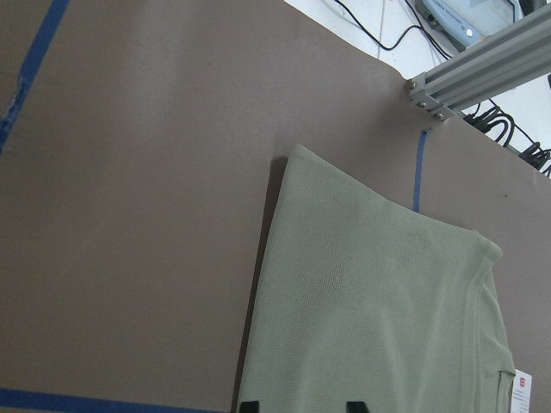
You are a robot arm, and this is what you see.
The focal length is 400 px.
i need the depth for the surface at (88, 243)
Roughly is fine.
277 millimeters
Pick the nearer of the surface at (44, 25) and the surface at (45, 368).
The surface at (45, 368)
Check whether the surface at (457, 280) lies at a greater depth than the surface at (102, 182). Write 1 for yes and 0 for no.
1
